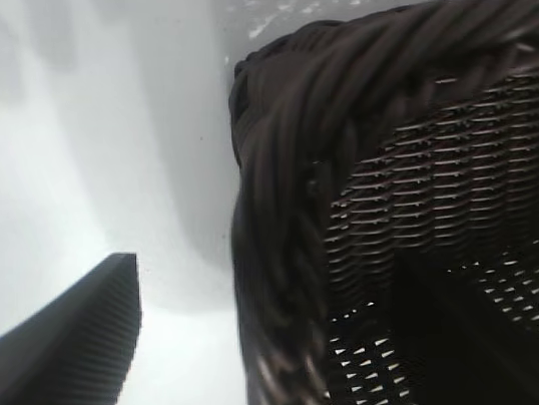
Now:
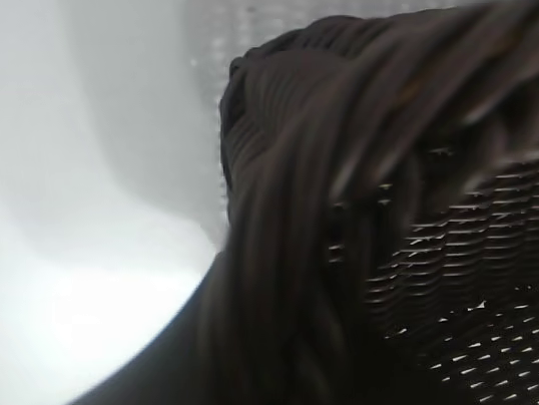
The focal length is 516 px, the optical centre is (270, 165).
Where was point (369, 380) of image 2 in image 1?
on the gripper
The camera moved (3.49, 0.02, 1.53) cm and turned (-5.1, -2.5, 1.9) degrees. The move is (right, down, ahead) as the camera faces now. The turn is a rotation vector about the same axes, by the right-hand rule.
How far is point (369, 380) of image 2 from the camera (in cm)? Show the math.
In image 1: it moves with the camera, so can't triangulate
Estimated depth ~ 7.2 cm
